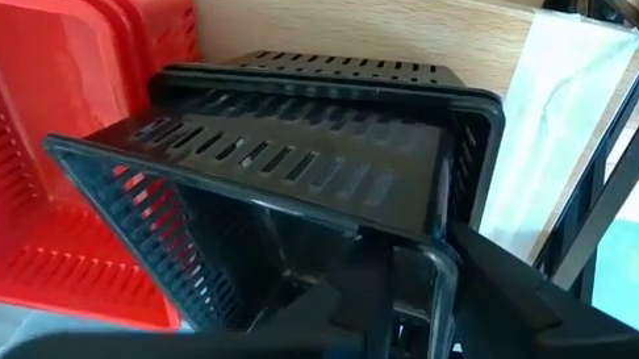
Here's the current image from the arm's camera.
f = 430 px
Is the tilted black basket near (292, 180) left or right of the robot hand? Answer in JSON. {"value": "left"}
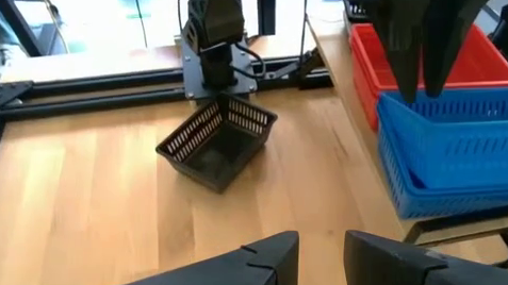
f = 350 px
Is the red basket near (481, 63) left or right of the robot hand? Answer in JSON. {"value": "right"}
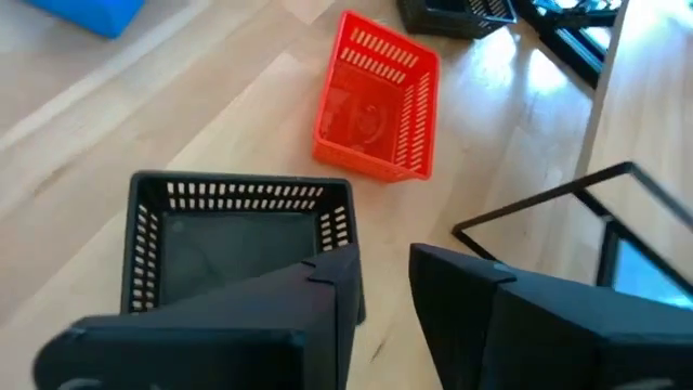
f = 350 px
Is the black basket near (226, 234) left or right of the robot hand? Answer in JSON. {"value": "left"}
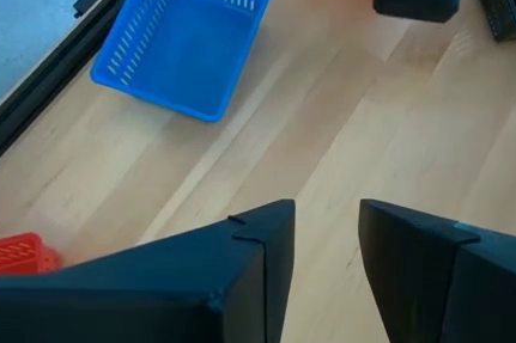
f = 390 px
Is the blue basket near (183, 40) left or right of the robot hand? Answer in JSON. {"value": "left"}
